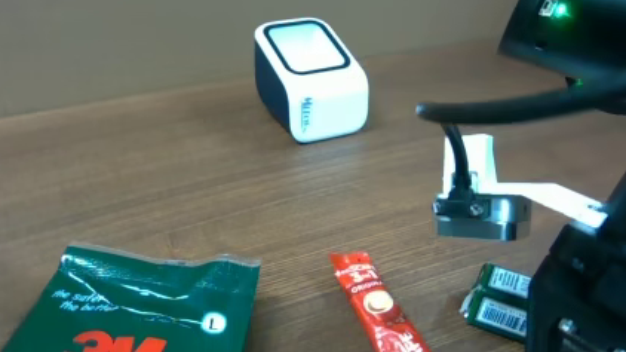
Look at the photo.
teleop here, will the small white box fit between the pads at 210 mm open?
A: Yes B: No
A
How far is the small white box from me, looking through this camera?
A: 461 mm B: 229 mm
A
